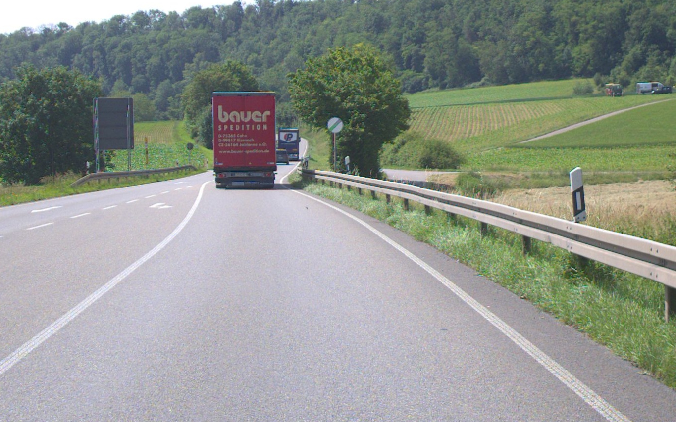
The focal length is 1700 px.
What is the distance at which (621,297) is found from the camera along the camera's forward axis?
51.1ft

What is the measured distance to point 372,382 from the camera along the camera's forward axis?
1119 centimetres

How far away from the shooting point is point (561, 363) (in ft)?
40.1

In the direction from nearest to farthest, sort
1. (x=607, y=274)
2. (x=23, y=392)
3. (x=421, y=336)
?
(x=23, y=392) → (x=421, y=336) → (x=607, y=274)

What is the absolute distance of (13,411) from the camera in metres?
10.0

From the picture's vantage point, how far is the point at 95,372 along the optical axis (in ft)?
38.2

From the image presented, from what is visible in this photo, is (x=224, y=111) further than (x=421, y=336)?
Yes

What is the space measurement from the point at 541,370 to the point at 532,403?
1592 millimetres

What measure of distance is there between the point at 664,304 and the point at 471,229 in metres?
13.2

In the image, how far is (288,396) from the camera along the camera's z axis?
10570mm

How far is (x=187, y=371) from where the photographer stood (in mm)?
11692

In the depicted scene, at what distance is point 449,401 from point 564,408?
72cm

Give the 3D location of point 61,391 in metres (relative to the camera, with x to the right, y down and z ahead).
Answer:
(-1.76, 1.14, 10.76)

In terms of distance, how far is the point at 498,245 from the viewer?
23155mm

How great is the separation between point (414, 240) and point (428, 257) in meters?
4.11

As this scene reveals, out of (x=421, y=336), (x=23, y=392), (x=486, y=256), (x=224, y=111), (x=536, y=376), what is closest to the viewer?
(x=23, y=392)

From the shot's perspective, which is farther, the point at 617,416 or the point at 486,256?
the point at 486,256

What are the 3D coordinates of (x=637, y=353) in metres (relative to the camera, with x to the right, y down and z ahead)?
(2.16, 1.03, 12.30)

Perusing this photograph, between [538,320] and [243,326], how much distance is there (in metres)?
2.73

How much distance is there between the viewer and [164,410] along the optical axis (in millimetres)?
9939

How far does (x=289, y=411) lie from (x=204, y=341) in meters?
3.59

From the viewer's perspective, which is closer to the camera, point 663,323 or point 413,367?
point 413,367

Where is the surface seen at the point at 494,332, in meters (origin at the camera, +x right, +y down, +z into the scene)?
(1.31, 1.01, 14.30)
